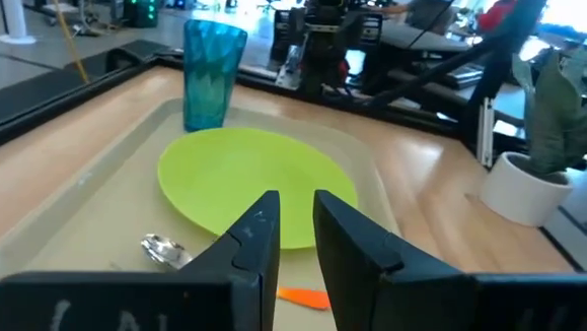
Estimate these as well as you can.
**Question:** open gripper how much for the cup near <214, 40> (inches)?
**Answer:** 2.8

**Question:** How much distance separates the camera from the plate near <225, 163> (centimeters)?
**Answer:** 44.0

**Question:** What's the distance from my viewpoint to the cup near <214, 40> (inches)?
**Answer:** 17.3

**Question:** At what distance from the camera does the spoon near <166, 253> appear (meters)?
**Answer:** 0.275

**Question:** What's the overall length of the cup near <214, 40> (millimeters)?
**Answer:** 152

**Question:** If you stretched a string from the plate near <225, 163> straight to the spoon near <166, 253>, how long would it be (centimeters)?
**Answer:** 18.2

